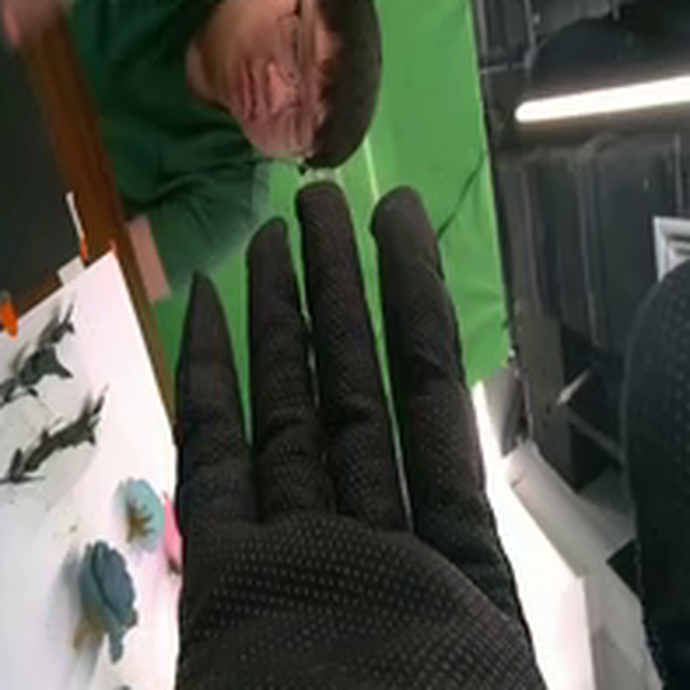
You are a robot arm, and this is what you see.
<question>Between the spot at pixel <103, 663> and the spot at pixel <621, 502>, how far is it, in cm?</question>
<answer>409.2</answer>
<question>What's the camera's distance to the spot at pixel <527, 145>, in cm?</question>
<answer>347.8</answer>
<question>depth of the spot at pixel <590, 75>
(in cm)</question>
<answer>278.0</answer>
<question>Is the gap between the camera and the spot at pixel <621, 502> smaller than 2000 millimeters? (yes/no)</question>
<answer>No</answer>
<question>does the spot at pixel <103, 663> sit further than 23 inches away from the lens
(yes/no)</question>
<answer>No</answer>
